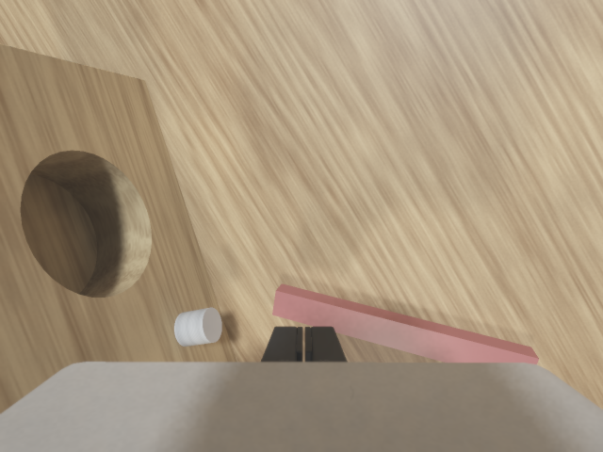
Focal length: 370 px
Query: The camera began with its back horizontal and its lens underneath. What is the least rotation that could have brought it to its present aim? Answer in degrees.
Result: 19
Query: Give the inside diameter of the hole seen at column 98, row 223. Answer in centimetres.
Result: 5.2
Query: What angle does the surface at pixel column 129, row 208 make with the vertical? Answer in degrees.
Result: 84
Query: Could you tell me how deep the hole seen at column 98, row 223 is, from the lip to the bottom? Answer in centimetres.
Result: 3.0
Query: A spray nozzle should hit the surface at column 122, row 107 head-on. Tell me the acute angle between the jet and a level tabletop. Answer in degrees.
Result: 0
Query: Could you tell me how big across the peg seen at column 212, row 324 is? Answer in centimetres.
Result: 1.5
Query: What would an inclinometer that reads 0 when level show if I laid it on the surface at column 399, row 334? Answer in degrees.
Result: 0
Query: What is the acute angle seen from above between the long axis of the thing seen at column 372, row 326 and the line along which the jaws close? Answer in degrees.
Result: 9
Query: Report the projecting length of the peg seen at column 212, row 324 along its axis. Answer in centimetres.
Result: 1.4
